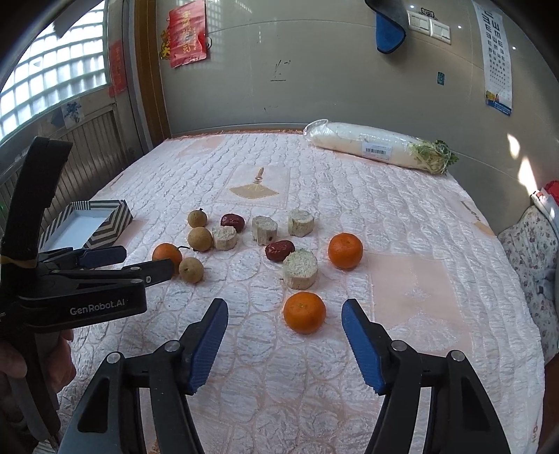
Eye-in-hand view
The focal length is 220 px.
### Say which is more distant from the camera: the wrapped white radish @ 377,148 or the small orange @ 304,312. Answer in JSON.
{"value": "wrapped white radish"}

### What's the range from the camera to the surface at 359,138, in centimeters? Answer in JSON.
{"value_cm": 36.4}

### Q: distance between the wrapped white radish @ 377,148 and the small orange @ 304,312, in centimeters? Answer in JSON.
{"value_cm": 36.4}

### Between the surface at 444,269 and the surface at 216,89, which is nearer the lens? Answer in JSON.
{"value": "surface at 444,269"}

